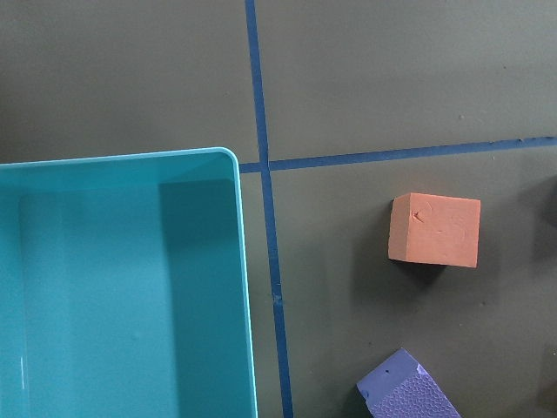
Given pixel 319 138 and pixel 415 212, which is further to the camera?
pixel 319 138

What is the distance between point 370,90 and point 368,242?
0.16 m

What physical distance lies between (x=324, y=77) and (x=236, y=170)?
0.17 m

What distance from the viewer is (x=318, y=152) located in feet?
1.36

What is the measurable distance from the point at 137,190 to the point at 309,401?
27.3cm

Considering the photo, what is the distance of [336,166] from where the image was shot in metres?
0.41

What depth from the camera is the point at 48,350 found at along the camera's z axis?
400 mm

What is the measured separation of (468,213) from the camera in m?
0.35

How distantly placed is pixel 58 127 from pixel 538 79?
499mm

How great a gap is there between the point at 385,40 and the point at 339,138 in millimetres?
115

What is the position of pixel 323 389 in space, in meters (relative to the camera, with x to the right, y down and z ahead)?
(0.044, 0.177, 0.403)

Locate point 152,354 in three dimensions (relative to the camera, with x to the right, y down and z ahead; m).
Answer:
(-0.125, 0.142, 0.401)

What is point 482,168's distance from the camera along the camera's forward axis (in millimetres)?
417

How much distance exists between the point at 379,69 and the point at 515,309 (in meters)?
0.28

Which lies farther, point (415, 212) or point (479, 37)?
point (479, 37)

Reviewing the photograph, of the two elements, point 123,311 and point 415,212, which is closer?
point 415,212

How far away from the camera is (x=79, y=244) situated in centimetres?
40.5

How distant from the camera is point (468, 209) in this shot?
0.35 metres

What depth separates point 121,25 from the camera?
0.42 meters

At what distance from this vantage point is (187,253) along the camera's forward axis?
407mm

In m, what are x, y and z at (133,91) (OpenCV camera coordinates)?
(-0.149, -0.123, 0.415)
